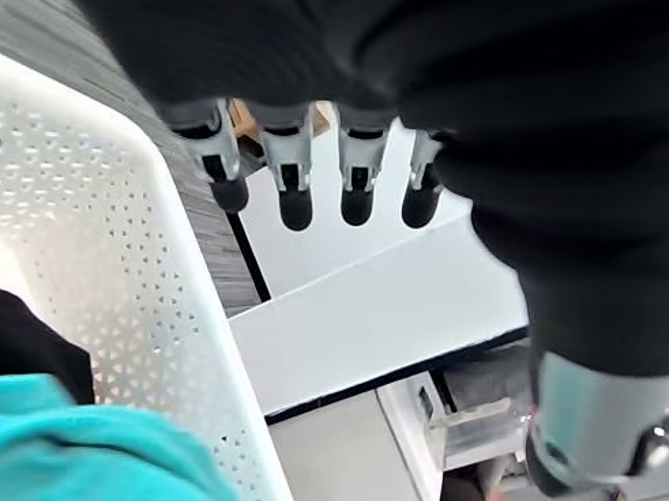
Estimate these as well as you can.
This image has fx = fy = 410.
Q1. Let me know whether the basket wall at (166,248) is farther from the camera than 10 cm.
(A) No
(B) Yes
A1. (B)

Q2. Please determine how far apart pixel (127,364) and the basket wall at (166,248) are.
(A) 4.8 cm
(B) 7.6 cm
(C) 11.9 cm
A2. (B)

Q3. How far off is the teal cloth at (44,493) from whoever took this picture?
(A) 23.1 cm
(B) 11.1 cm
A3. (B)

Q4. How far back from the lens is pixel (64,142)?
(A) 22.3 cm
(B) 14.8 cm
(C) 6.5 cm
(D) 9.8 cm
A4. (A)

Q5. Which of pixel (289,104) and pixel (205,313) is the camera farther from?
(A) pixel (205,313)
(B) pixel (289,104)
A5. (A)

